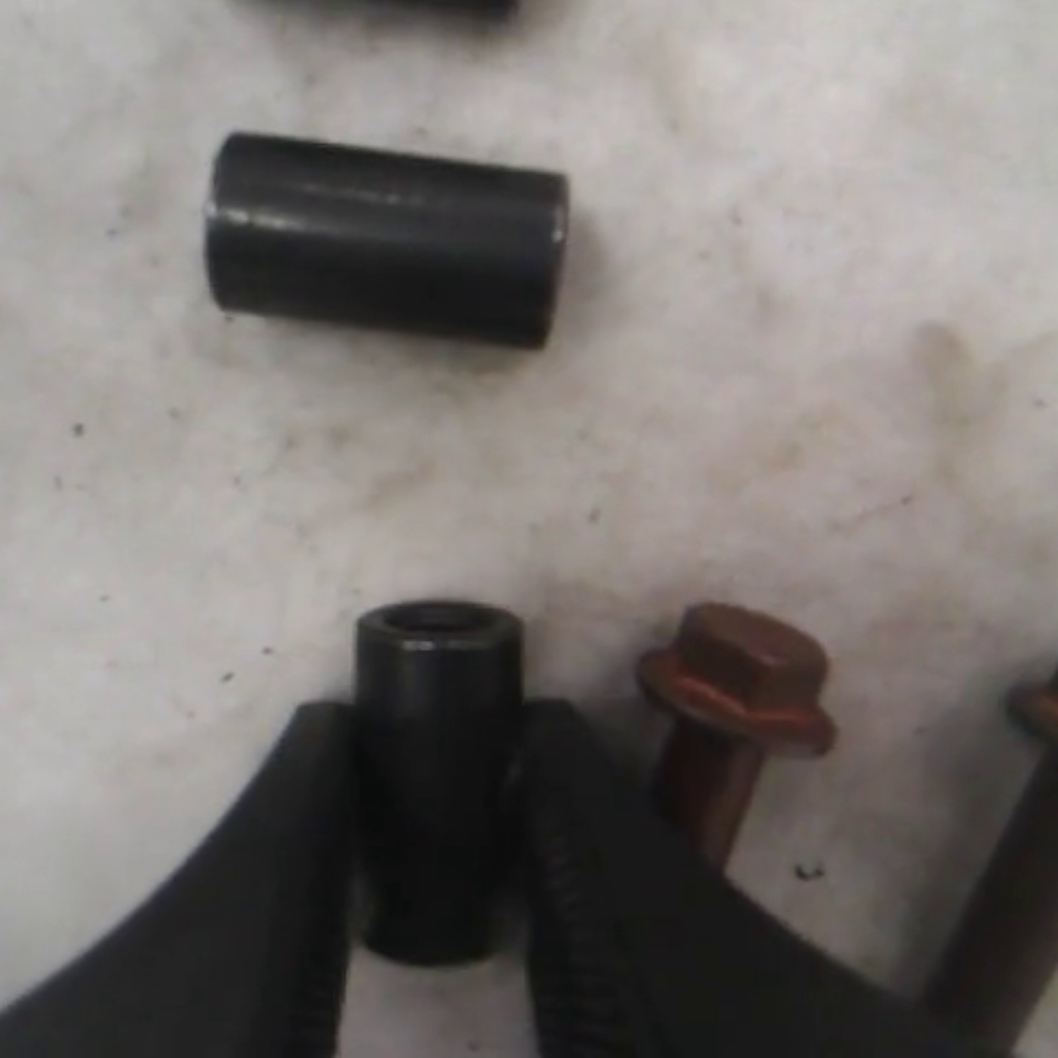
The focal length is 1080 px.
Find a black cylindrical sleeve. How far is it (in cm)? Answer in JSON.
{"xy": [437, 686], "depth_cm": 10.4}
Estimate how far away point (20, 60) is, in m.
0.116
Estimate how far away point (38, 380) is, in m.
0.120
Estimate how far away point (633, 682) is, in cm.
12.1
